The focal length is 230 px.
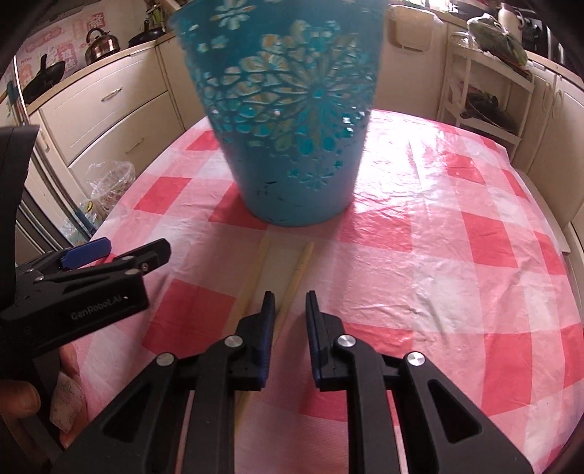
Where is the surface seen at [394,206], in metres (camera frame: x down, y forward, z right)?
(-0.032, 0.174, 0.086)

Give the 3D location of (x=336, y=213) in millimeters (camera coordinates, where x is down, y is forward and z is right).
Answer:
(-24, 170, 34)

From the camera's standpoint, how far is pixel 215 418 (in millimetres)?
44

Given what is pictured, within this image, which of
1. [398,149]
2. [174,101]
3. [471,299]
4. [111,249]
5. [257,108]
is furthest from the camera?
[174,101]

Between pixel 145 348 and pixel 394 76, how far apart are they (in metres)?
1.168

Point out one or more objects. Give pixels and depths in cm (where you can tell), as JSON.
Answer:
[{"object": "red-and-white check cloth", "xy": [456, 255], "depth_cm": 13.8}, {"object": "teal cut-out basket", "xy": [292, 120], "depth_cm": 9.8}, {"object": "kettle", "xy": [102, 45]}]

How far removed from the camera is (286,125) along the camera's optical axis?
0.100 meters

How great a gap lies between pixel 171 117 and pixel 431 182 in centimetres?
146.7

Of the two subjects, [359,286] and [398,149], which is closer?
[359,286]

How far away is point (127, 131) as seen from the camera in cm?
81.8

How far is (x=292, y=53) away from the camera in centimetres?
6.8

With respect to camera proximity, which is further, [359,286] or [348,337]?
[359,286]

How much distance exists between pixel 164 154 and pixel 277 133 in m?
0.244

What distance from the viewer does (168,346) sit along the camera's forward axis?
0.117 meters

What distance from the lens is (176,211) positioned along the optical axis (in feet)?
0.638

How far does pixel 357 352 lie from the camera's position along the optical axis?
0.236ft

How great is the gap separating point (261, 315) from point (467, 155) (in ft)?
1.029

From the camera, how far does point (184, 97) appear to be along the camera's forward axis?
3.372ft
